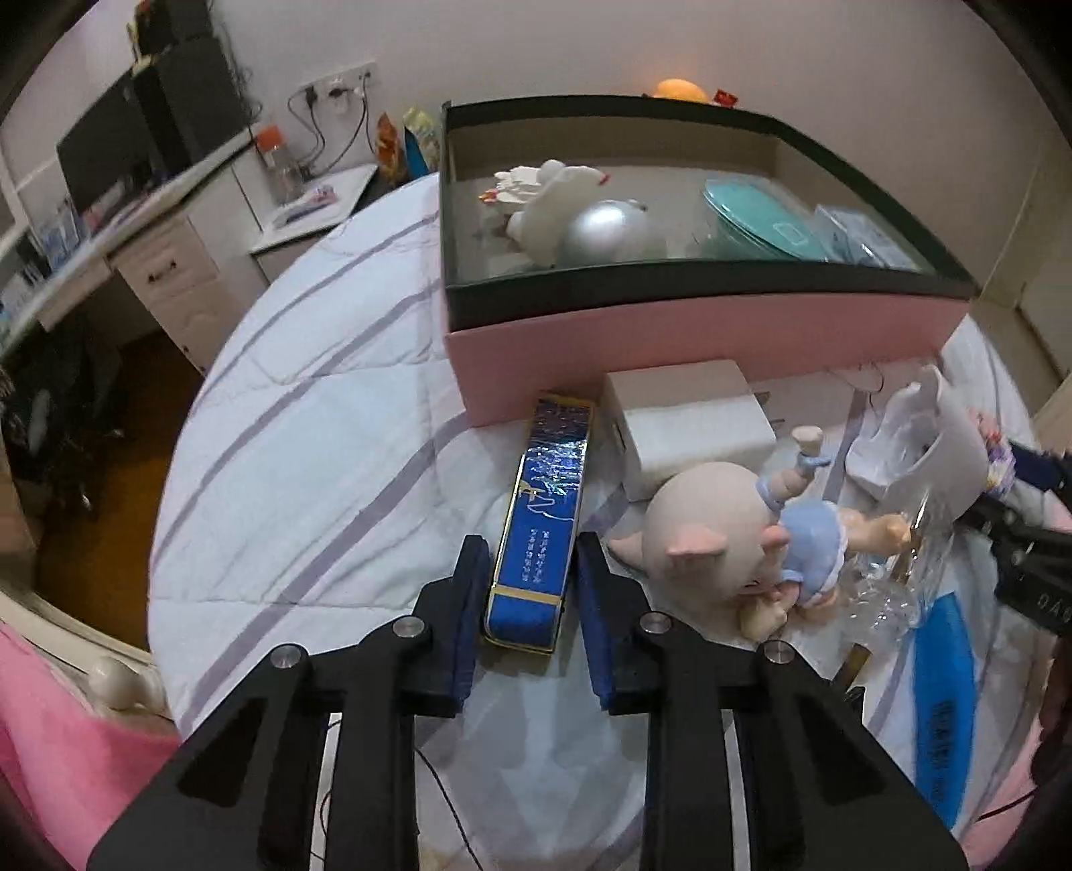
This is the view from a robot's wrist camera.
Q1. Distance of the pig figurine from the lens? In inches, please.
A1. The camera is 3.3 in from the pig figurine.

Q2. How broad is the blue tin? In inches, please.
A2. Just about 0.8 in.

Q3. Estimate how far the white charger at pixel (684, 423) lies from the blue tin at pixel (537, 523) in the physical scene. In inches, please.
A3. I'd say 2.1 in.

